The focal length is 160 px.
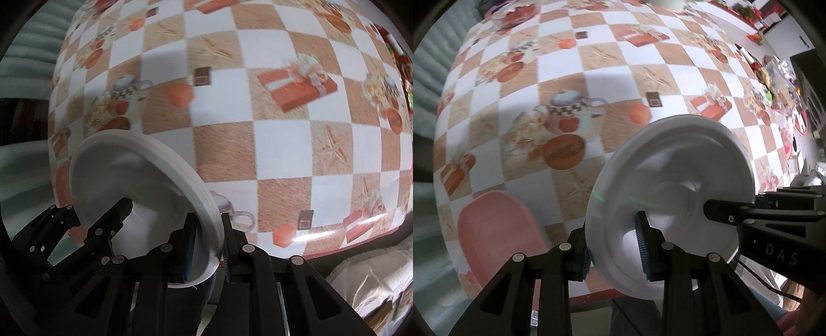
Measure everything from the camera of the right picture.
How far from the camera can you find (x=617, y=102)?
0.527 ft

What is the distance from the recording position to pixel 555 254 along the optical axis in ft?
0.223

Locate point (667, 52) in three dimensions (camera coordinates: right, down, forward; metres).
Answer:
(0.078, -0.186, 0.177)

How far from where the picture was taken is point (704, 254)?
0.110m

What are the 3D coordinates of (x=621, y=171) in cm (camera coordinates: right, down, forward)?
(0.3, -0.2, 8.2)

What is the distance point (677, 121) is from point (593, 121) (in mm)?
99

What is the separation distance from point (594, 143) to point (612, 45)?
150 millimetres

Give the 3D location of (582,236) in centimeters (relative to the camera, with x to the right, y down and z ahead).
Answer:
(-2.0, 3.5, 8.6)

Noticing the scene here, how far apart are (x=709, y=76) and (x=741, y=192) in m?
0.202

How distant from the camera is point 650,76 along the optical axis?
16.9 cm

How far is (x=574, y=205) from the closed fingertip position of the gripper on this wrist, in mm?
44

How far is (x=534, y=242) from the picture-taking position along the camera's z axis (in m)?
0.139

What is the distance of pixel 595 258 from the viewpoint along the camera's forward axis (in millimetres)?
80

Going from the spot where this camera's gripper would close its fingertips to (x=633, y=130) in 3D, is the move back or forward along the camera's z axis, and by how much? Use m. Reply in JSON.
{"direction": "forward", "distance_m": 0.031}

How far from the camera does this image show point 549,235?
0.143m

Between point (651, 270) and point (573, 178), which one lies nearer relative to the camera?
point (651, 270)

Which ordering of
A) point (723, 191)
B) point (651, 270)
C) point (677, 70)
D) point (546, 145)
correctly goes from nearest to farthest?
point (651, 270), point (723, 191), point (546, 145), point (677, 70)

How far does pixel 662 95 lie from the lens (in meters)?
0.169

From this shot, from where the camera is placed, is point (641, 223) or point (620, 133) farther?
point (620, 133)

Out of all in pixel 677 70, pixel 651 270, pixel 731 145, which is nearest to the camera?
pixel 651 270

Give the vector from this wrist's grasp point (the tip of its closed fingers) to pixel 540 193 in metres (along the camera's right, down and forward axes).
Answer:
(-0.075, -0.018, 0.014)

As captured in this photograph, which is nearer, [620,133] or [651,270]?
[651,270]

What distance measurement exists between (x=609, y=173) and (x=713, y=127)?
0.071 m

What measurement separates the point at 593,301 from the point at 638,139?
0.181 metres

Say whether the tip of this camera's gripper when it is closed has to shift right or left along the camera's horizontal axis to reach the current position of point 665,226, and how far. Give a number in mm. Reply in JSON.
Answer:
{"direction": "right", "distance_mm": 44}

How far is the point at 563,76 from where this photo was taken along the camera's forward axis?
153 mm

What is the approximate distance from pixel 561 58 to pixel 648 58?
4.66 inches
